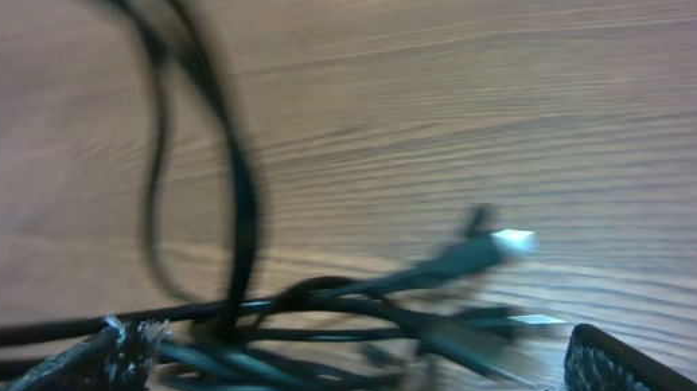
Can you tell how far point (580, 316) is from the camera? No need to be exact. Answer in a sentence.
Its depth is about 0.25 m.
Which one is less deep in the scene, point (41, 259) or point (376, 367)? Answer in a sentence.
Point (376, 367) is the nearer one.
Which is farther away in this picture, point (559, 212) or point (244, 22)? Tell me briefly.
Point (244, 22), by depth.
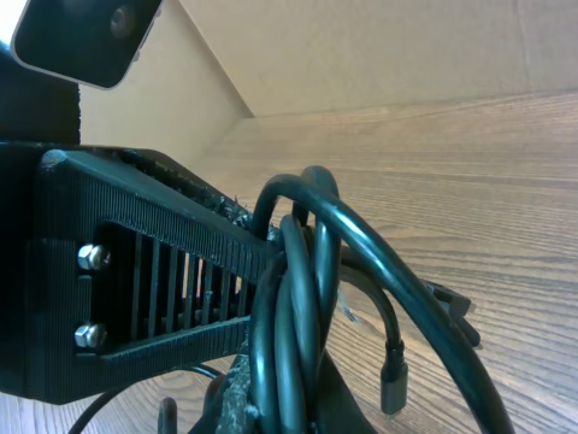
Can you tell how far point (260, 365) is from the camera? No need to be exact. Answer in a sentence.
Its depth is about 0.07 m.
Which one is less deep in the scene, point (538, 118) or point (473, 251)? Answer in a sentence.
Point (473, 251) is the nearer one.
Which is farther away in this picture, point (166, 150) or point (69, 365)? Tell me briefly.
Point (166, 150), by depth.
